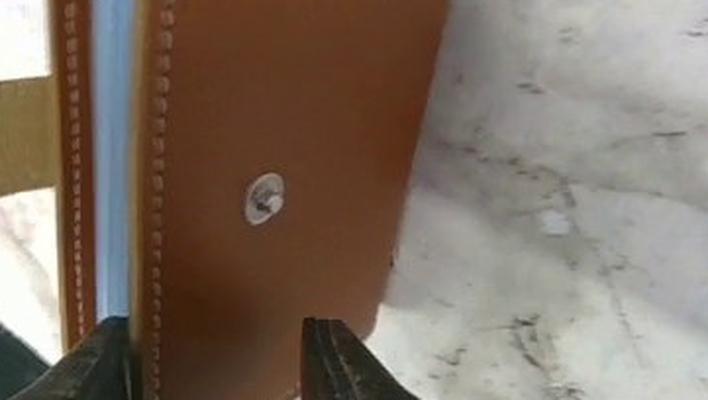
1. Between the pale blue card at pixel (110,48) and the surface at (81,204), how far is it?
Looks like 3.1 centimeters.
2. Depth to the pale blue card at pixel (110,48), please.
Estimated at 11.5 centimeters.
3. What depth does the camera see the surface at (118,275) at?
Maybe 13.1 centimeters.
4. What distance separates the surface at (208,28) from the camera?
10.9 centimeters, roughly.
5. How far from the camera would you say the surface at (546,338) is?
It's 18.4 centimeters away.
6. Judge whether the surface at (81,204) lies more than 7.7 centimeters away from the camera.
yes
